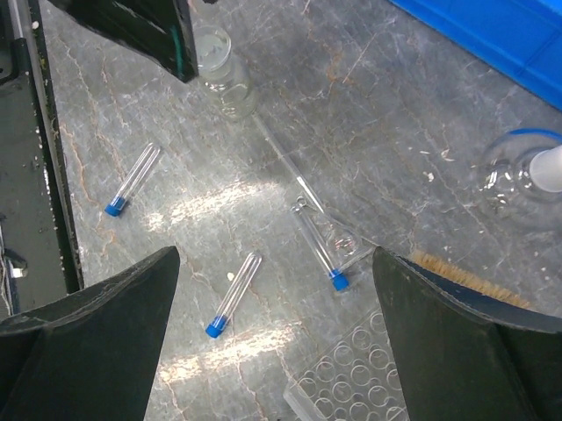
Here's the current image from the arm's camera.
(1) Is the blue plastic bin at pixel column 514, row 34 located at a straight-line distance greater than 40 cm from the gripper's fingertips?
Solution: No
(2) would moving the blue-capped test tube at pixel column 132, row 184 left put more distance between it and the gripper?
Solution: Yes
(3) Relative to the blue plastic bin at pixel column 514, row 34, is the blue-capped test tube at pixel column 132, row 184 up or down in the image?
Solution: Down
